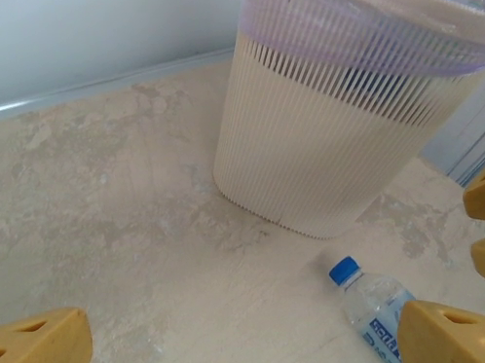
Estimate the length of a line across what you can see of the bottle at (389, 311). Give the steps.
Actual span ≈ 6.5 cm
Opposite edges: (362, 335), (410, 293)
Span in the image = √((410 - 362)² + (335 - 293)²) = 64 px
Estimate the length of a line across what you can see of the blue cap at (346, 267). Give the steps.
Actual span ≈ 3.1 cm
Opposite edges: (333, 279), (354, 261)
Span in the image = √((354 - 333)² + (279 - 261)²) = 28 px
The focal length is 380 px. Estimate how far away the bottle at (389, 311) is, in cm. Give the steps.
Distance = focal length · actual span / span in the image = 380 · 6.5 / 64 = 38.6 cm
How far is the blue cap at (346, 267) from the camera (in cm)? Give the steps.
Distance = focal length · actual span / span in the image = 380 · 3.1 / 28 = 42.1 cm
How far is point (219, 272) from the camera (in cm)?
41.6
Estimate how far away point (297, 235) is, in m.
0.477
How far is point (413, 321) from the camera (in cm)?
8.6
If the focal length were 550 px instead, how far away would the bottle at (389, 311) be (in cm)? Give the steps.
Distance = focal length · actual span / span in the image = 550 · 6.5 / 64 = 55.9 cm
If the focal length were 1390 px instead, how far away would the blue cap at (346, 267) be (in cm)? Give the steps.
Distance = focal length · actual span / span in the image = 1390 · 3.1 / 28 = 153.9 cm
